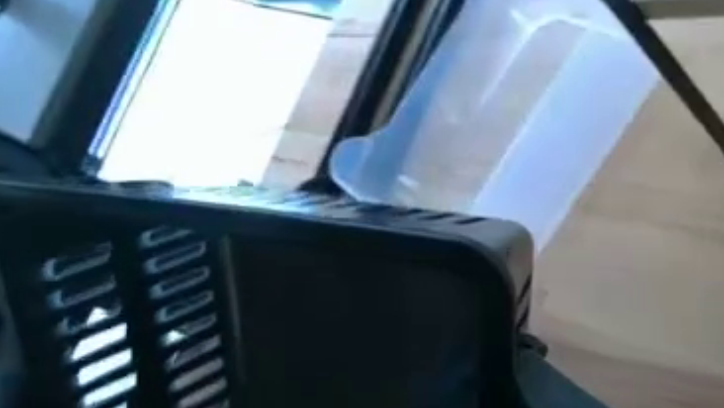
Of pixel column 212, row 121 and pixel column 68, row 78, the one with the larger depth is pixel column 212, row 121.
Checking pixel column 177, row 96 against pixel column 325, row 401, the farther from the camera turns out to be pixel column 177, row 96.
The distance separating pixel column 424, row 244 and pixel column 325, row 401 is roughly 84 mm.
